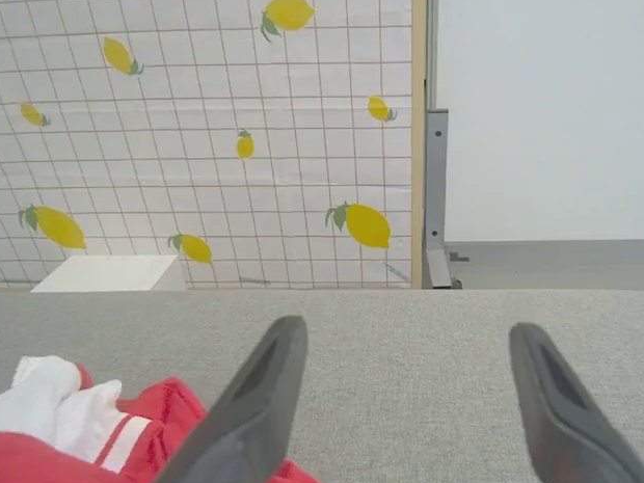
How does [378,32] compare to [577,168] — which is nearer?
[378,32]

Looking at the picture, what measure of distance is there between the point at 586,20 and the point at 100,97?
0.881 m

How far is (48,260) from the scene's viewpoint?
3.645 feet

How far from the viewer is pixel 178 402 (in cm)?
29.1

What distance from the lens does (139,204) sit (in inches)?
40.16

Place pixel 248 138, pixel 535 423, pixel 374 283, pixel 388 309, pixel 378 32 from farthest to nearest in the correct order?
pixel 374 283, pixel 248 138, pixel 378 32, pixel 388 309, pixel 535 423

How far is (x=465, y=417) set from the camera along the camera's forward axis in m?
0.307

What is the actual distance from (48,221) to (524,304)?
0.954 m

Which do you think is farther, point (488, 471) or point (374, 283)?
point (374, 283)

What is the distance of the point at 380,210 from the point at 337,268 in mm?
155

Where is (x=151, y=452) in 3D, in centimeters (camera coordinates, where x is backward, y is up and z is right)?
(-26.1, -10.7, -8.6)

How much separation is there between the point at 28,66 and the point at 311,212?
523 millimetres

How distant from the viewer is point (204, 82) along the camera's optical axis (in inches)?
35.32

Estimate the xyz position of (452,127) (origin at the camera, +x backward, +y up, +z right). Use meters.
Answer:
(-1.054, 0.236, 0.272)

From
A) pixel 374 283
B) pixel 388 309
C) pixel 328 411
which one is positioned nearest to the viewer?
pixel 328 411

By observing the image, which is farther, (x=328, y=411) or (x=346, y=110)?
(x=346, y=110)

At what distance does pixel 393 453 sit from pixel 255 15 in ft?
2.424

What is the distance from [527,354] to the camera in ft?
0.297

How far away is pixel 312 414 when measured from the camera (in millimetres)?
322

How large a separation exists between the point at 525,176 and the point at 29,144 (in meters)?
0.964

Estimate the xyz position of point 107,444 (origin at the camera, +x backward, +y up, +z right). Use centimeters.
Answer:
(-26.3, -10.2, -10.7)

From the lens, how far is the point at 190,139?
0.945 meters

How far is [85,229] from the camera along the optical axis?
1.064 m
